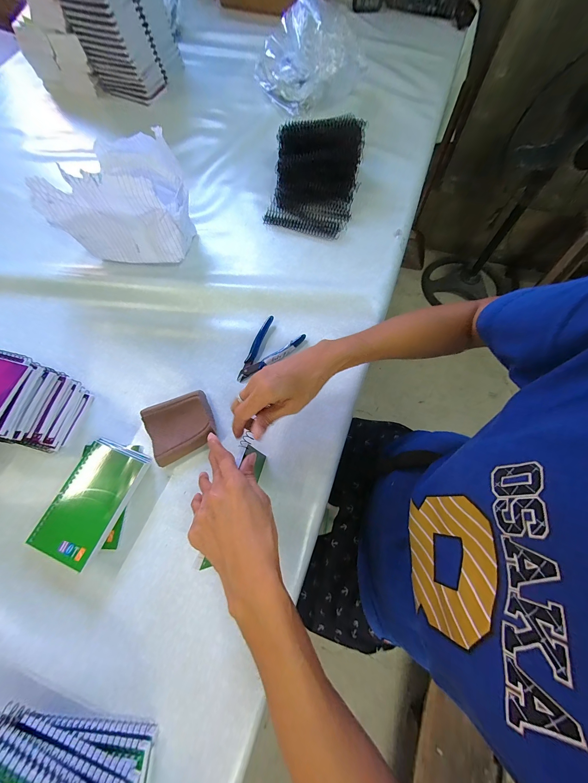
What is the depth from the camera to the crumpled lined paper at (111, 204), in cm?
48.3
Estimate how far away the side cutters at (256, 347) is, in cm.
43.3
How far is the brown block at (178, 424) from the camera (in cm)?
38.8
